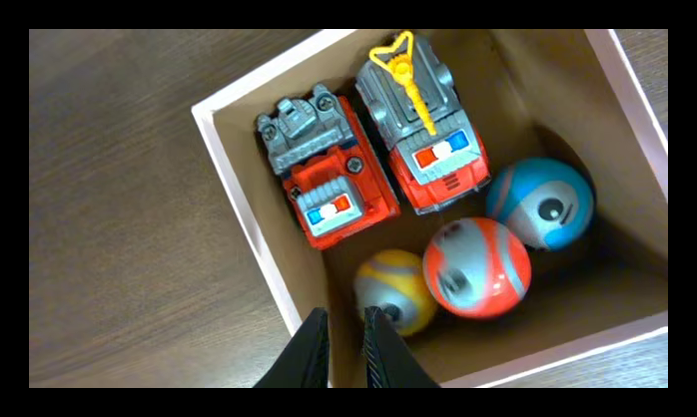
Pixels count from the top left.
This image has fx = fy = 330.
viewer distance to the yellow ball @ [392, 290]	20.3 centimeters
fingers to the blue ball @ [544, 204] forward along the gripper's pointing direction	10.1 centimeters
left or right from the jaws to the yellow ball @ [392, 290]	right
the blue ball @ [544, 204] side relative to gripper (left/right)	right
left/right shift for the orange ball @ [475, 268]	7.0 centimeters right
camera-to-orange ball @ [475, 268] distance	18.0 centimeters
